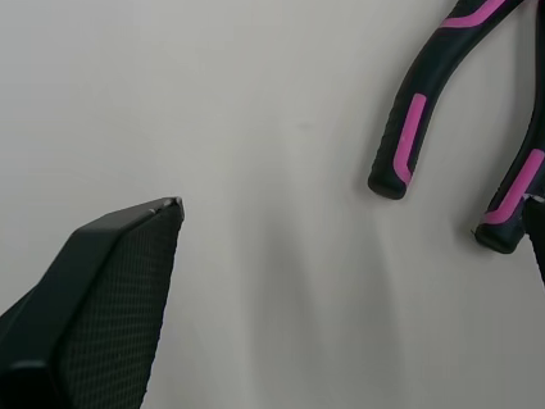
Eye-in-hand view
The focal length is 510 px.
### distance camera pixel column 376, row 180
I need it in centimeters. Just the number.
14.7

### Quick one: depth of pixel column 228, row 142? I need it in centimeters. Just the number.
17.5

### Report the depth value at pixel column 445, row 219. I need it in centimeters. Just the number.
16.0

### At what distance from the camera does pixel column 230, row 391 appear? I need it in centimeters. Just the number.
16.3

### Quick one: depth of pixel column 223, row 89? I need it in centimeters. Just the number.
17.9

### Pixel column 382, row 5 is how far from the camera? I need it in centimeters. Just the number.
17.7

